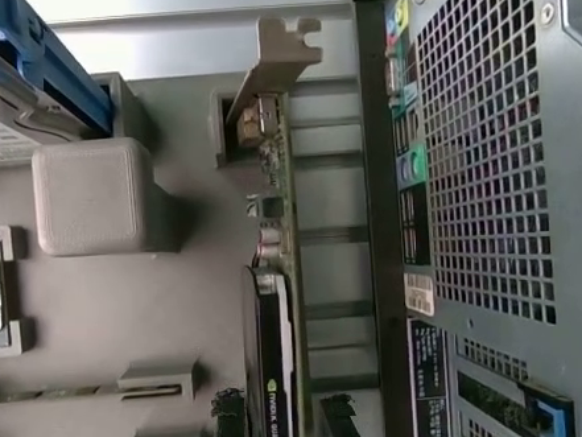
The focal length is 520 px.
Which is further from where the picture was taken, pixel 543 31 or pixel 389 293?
pixel 389 293

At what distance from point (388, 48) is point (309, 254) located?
0.360 feet

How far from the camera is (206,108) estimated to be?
0.893 ft

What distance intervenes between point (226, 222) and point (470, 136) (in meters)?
0.131

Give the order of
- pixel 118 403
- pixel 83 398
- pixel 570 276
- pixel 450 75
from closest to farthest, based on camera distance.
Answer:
1. pixel 570 276
2. pixel 450 75
3. pixel 83 398
4. pixel 118 403

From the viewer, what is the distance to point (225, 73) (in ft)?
0.899

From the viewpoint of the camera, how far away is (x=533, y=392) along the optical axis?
146 mm

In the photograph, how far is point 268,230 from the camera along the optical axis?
0.686ft

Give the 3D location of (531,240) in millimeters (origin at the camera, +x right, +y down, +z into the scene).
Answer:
(68, 7, 151)

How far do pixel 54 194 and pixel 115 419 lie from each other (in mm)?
172

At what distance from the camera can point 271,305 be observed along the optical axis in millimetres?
193

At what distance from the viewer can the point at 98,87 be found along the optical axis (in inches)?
8.46

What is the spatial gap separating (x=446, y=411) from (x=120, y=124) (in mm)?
210

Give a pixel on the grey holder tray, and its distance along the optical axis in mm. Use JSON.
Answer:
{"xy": [190, 306], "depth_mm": 266}

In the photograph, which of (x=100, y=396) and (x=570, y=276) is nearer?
(x=570, y=276)

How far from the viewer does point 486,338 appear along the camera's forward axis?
0.179m

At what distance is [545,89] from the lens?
13.9 cm

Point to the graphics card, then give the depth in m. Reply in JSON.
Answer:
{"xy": [275, 372], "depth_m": 0.192}

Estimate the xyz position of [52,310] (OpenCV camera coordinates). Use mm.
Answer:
(-124, 48, 258)
